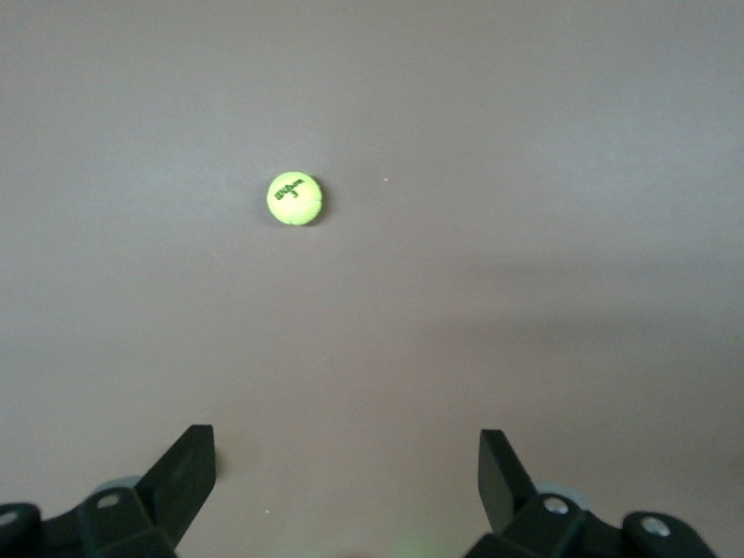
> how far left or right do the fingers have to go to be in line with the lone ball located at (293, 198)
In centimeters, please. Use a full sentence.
For the fingers to line up with the lone ball located at (293, 198), the hand should shift 9.3 cm to the left.
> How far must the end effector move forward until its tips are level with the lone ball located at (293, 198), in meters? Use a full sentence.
Projected onto the approach axis, the distance from the fingertips to the lone ball located at (293, 198) comes to 0.412 m.
